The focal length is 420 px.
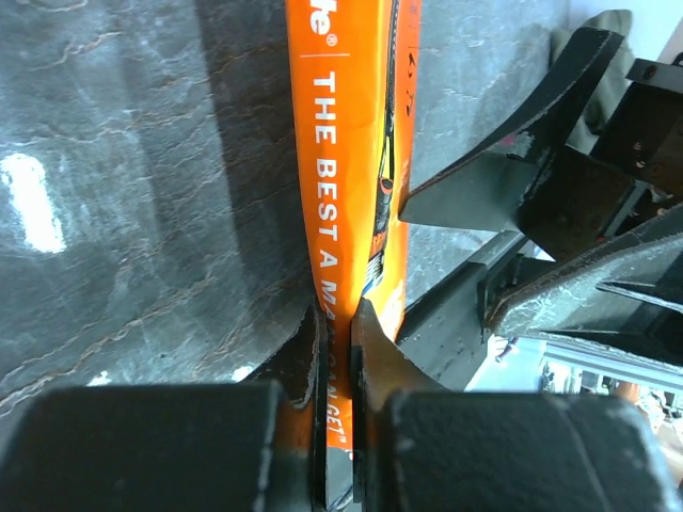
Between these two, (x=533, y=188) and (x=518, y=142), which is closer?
(x=518, y=142)

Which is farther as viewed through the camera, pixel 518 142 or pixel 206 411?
pixel 518 142

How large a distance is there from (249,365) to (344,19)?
13.5 centimetres

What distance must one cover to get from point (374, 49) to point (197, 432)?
0.311 ft

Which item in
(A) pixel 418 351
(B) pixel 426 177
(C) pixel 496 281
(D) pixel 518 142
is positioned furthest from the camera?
(C) pixel 496 281

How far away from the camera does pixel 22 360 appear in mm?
109

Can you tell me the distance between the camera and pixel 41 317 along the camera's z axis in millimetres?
111

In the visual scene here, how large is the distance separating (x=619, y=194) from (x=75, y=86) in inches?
8.13

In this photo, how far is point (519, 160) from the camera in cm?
19.8

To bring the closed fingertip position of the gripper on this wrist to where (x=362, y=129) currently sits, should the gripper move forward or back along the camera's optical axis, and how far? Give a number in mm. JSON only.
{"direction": "back", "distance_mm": 43}

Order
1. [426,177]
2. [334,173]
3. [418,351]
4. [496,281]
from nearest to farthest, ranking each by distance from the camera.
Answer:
[334,173]
[426,177]
[418,351]
[496,281]

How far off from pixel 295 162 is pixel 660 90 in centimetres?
16.2

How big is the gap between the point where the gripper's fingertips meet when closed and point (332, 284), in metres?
0.029

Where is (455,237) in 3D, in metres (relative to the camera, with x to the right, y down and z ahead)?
(0.089, -0.017, 0.347)

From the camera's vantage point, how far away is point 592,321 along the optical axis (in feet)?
0.473

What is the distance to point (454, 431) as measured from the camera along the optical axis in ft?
0.104

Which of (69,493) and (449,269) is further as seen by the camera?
(449,269)

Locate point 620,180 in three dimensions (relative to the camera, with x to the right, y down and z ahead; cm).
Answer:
(12.0, -3.4, 18.3)

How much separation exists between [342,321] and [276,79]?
103 mm

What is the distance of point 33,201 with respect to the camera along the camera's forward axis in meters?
0.106

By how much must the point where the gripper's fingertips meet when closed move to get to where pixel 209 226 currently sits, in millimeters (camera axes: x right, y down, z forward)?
(-48, -30, 1)

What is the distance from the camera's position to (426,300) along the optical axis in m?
0.325

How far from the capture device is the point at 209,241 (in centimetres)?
15.1

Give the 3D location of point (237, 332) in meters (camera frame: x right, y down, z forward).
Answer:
(-0.044, 0.030, 0.169)

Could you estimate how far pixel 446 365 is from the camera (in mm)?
365

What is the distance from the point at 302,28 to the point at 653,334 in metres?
0.160

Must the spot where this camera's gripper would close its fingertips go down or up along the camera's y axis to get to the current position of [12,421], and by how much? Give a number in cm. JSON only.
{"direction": "down", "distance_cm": 2.5}
